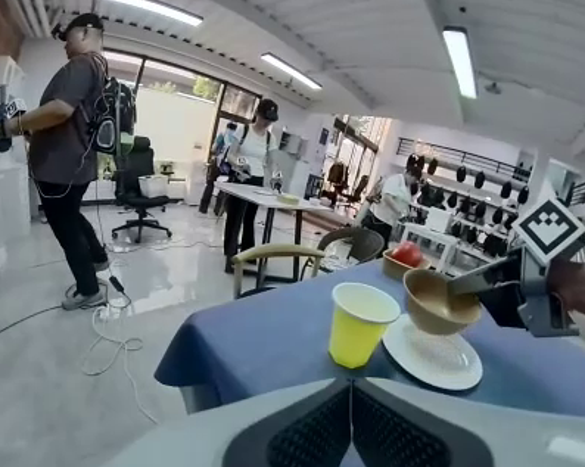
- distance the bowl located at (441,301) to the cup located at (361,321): 16.6 cm
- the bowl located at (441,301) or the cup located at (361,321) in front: the cup
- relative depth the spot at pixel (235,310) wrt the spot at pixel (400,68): -235.4 cm
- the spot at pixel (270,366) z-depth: 20.5 cm
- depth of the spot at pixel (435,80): 259.5 cm
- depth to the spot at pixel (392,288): 44.2 cm
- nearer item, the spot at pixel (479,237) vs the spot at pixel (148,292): the spot at pixel (148,292)
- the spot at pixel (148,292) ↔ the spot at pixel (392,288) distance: 175.7 cm
